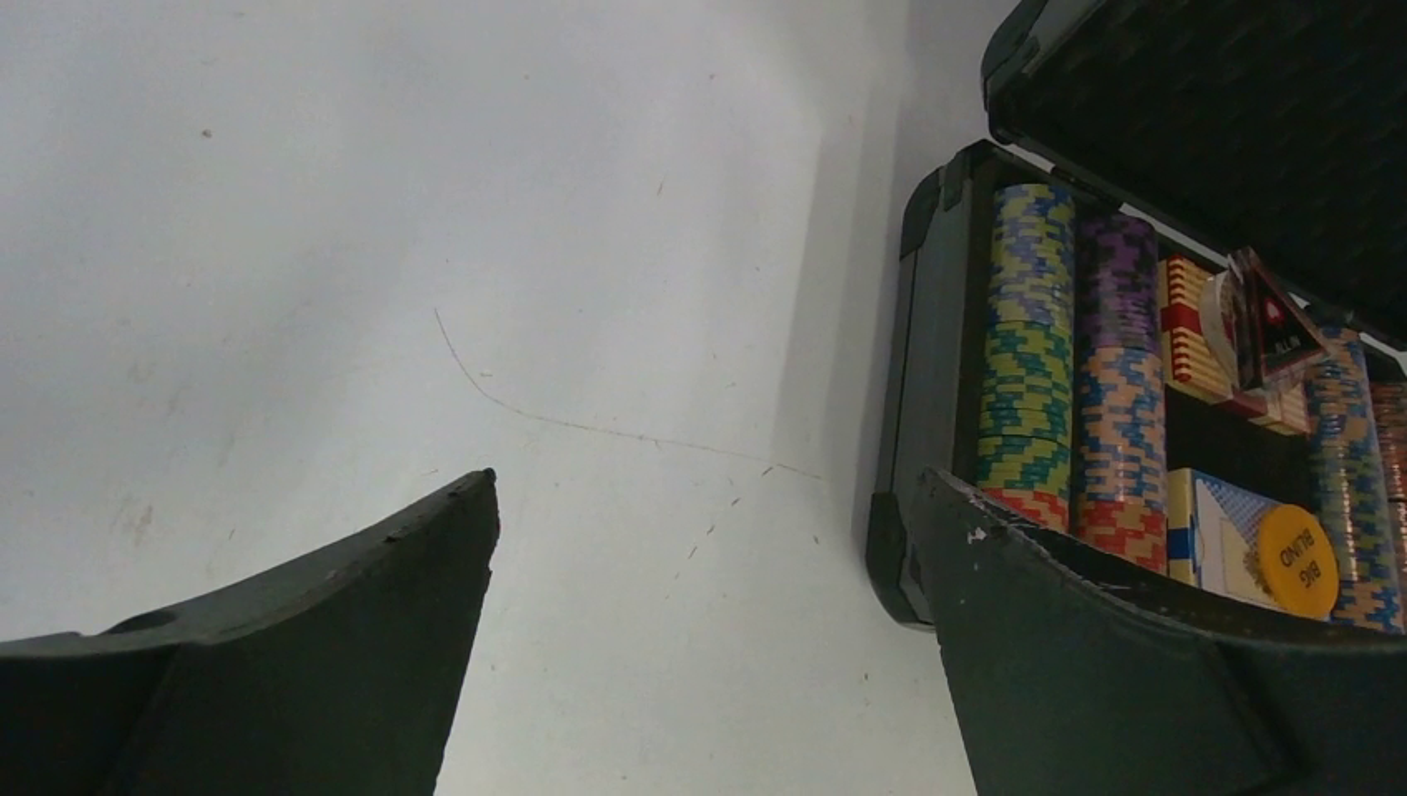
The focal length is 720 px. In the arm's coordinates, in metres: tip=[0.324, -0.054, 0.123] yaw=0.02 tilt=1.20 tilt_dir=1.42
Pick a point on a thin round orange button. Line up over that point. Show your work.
Thin round orange button: at (1296, 563)
Where the gripper would land: (574, 541)
Error right in the image ≈ 0.300 m
Error up in the image ≈ -0.005 m
Image right, in the arm's axes = (cos(yaw), sin(yaw)) = (cos(0.02), sin(0.02)) = (1.000, 0.020)
Image up, in the arm's axes = (-sin(yaw), cos(yaw)) = (-0.020, 1.000)
Move = error right × image right + error up × image up = 0.300 × (1.000, 0.020) + (-0.005) × (-0.020, 1.000) = (0.300, 0.001) m
Goal = tip + move = (0.324, -0.054) + (0.300, 0.001) = (0.624, -0.053) m
Length of the move = √(0.300² + 0.001²) = 0.300 m
Lined up before the move (within 0.02 m)? 0.300 ≥ 0.02, so no
